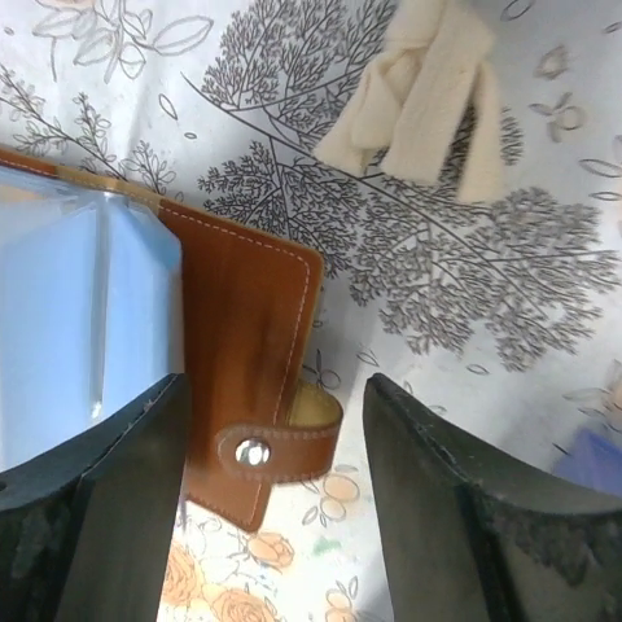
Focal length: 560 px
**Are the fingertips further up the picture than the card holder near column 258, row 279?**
No.

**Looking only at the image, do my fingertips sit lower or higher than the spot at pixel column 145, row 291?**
Lower.

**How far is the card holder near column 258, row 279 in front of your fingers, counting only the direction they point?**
About 37 mm.

